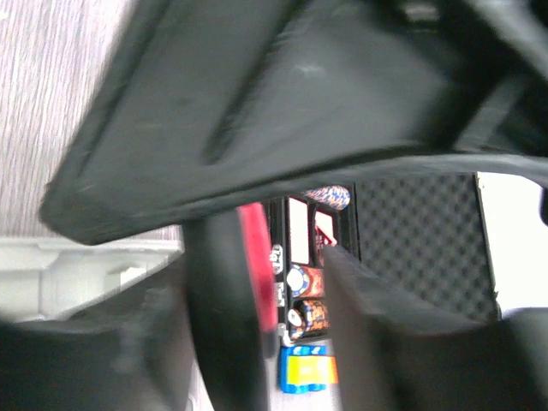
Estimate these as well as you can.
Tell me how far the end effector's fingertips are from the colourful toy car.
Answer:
361 mm
